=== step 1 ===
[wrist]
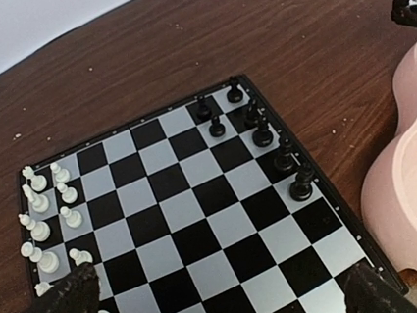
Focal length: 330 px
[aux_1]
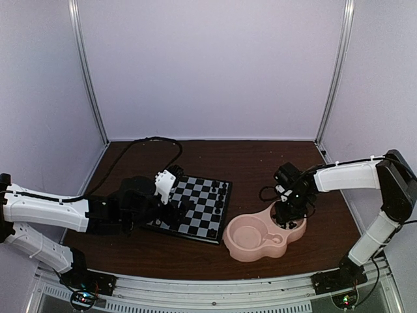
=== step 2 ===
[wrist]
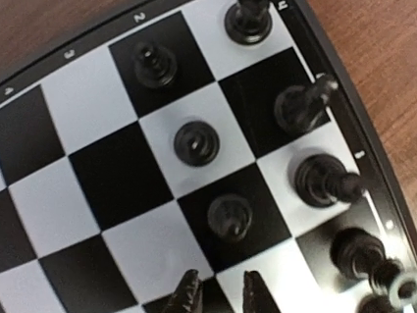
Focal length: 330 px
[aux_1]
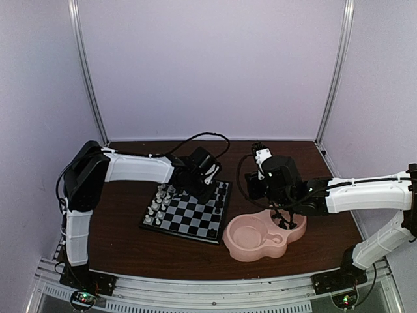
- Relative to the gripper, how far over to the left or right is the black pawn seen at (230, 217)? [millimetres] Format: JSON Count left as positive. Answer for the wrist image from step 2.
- {"left_mm": -2}
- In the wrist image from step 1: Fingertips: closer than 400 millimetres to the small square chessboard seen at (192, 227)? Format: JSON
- {"estimate": true}
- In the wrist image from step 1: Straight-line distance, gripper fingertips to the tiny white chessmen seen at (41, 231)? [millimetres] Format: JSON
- {"estimate_mm": 239}
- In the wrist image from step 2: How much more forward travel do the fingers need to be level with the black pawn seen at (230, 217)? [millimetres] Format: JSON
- {"estimate_mm": 22}
